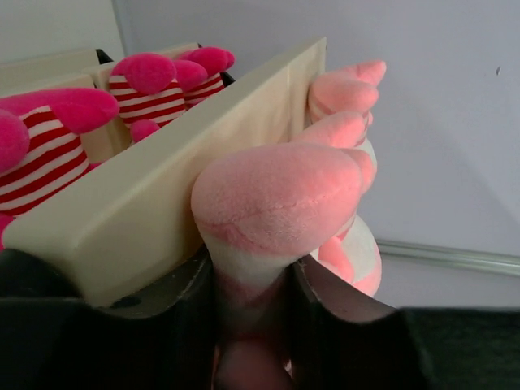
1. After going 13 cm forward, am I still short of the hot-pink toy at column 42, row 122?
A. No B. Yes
A. No
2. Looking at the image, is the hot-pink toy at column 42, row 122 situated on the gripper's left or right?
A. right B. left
B. left
